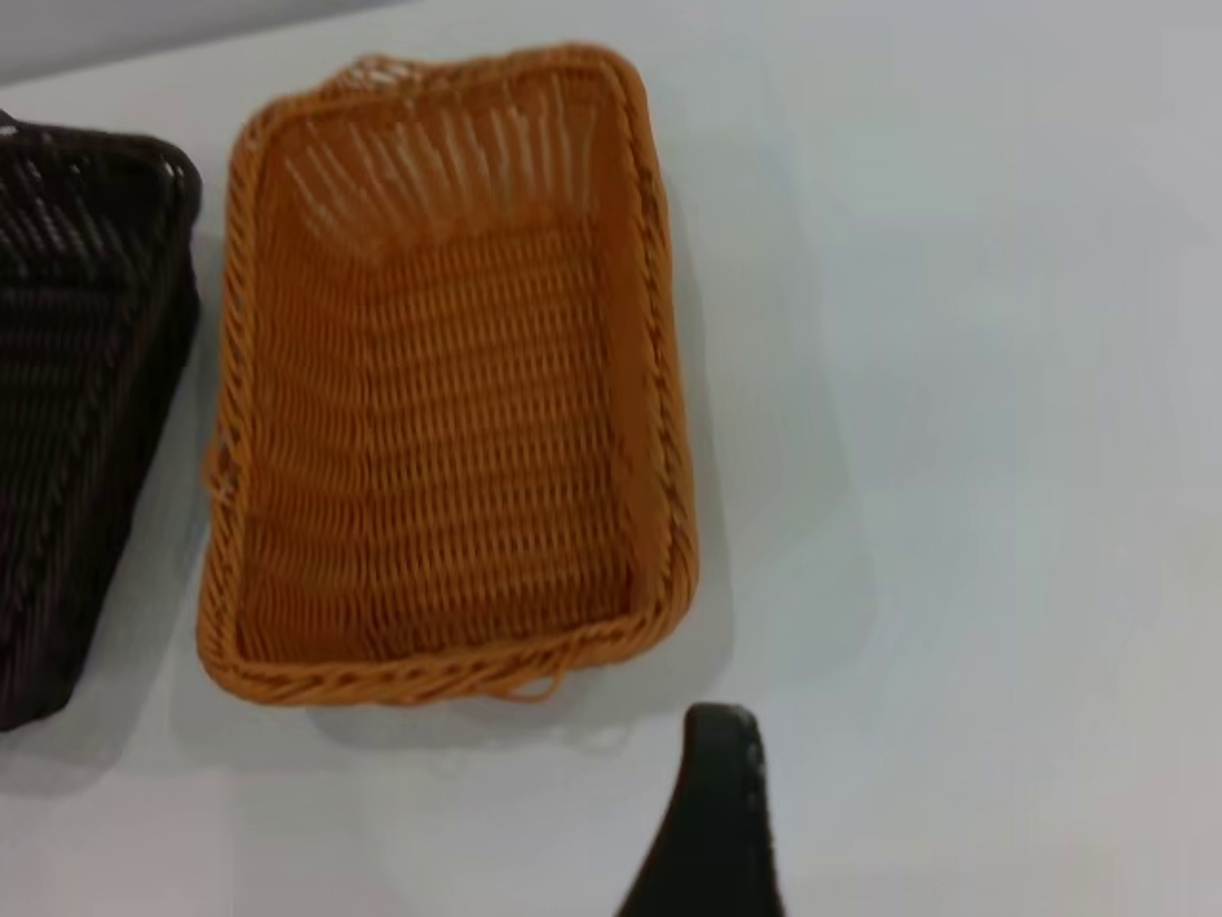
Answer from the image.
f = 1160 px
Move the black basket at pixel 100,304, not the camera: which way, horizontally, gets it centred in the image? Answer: Right.
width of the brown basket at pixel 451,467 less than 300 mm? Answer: Yes.
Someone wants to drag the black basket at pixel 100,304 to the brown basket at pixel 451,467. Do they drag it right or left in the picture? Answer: Right.
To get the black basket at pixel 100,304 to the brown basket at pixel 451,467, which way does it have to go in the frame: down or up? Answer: Down.
